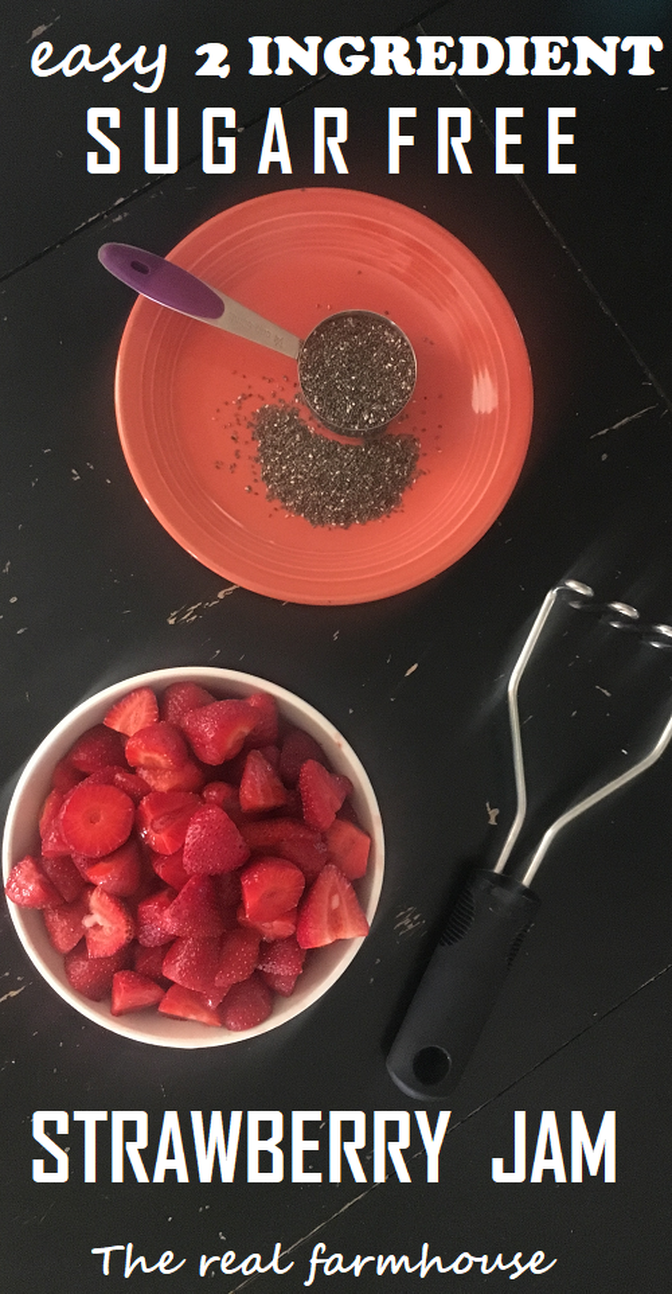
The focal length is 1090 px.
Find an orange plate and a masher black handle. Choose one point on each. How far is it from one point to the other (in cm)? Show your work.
Orange plate: pixel (237, 378), depth ≈ 50.4 cm
Masher black handle: pixel (460, 985), depth ≈ 48.4 cm
Difference in the image plane ≈ 29.1 cm
Depth difference = 50.4 − 48.4 = 2.0 cm
Total distance = √(difference in the image plane² + depth difference²) = √(29.1² + 2.0²) = 29.2 cm
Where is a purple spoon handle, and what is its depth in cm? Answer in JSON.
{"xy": [192, 296], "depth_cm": 47.1}
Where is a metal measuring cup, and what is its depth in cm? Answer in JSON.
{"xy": [327, 358], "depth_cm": 49.2}
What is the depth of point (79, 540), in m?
0.514
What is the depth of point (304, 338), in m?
0.506
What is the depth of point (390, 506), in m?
0.498
